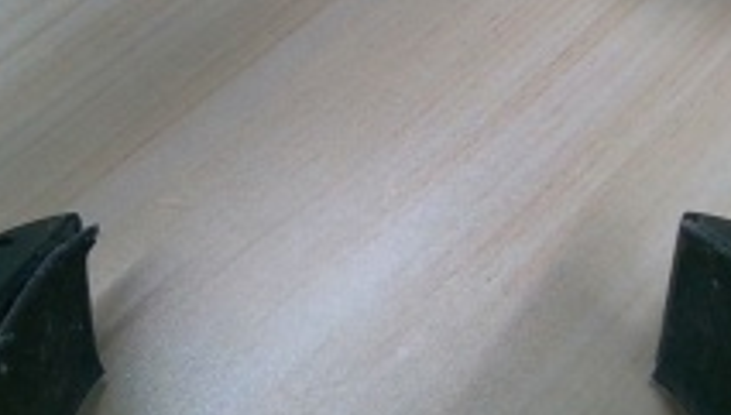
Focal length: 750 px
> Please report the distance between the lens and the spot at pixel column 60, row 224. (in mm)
83 mm.
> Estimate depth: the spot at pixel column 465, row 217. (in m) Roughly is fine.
0.12 m.
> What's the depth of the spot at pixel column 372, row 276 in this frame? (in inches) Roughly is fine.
4 in.
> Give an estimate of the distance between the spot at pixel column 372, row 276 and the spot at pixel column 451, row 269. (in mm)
12 mm.
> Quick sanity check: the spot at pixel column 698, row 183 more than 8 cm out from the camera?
Yes.
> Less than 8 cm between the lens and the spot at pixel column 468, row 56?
No.
